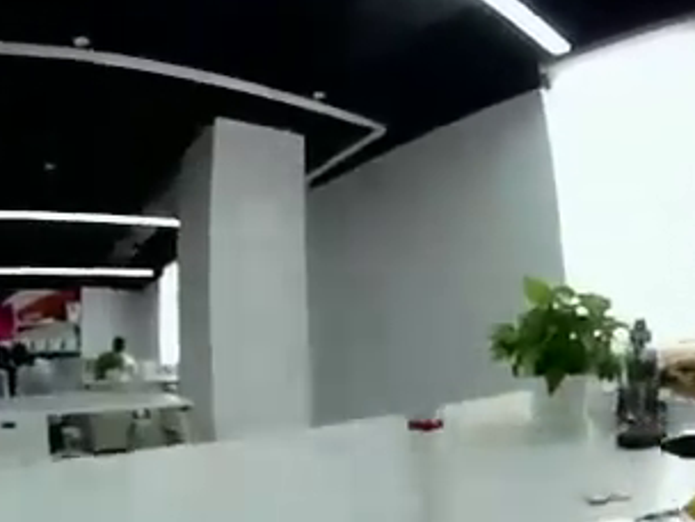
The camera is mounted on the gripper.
<question>What is the depth value of the dark bottle located at <636, 390>, in feet? Format: JSON</question>
<answer>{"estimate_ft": 2.8}</answer>
<question>Compute the depth difference, the potted plant located at <556, 333> minus the white table located at <190, 518>. I need it in feet. Format: JSON</question>
<answer>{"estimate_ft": 1.7}</answer>
<question>Depth estimate for point <403, 294>, please. I need it in feet. Format: JSON</question>
<answer>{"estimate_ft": 10.8}</answer>
